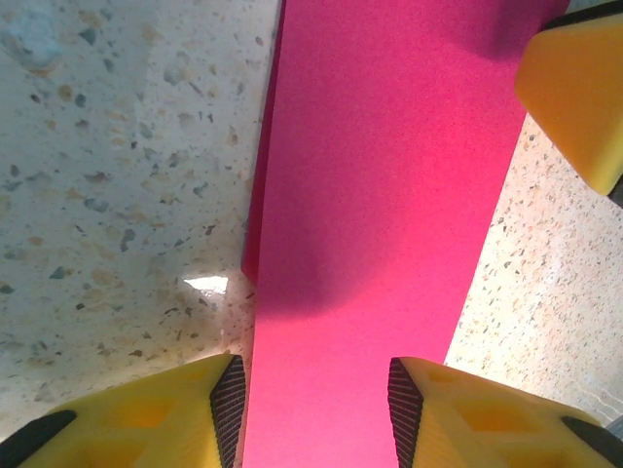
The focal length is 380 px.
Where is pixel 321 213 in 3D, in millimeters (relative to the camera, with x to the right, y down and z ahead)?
(3, -5, 100)

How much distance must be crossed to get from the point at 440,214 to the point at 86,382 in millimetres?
109

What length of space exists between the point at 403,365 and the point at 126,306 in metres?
0.062

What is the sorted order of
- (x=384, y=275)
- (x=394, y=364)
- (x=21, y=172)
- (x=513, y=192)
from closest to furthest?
(x=21, y=172), (x=394, y=364), (x=384, y=275), (x=513, y=192)

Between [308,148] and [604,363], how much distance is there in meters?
0.348

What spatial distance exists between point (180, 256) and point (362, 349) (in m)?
0.074

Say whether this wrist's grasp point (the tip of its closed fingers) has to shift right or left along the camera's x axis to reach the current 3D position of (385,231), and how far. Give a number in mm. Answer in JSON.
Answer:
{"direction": "right", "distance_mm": 21}

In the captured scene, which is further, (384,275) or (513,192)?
(513,192)

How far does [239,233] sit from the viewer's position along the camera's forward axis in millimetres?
91

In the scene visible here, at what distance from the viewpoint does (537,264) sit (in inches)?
6.97

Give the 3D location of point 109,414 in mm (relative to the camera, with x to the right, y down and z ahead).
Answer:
(-34, 30, 62)

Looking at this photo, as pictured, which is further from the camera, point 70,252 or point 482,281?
point 482,281

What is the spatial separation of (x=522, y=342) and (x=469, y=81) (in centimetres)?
15.6

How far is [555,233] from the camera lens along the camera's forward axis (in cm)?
17.4

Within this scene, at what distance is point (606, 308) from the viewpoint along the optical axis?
25.5cm

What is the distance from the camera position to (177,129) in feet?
0.245

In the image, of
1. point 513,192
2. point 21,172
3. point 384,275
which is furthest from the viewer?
point 513,192

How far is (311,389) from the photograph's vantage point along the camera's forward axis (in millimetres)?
126

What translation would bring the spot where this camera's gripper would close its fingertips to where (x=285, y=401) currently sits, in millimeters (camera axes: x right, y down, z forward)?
(-10, 20, 29)

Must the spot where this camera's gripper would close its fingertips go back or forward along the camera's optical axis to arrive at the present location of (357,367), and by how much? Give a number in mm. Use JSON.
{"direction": "forward", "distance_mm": 40}

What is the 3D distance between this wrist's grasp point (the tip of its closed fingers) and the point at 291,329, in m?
0.019

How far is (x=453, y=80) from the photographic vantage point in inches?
4.14

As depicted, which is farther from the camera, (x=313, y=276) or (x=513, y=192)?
(x=513, y=192)

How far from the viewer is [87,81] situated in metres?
0.064

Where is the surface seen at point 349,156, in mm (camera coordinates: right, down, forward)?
(10, -20, 97)

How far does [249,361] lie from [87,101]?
0.251ft

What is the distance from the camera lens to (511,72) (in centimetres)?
11.5
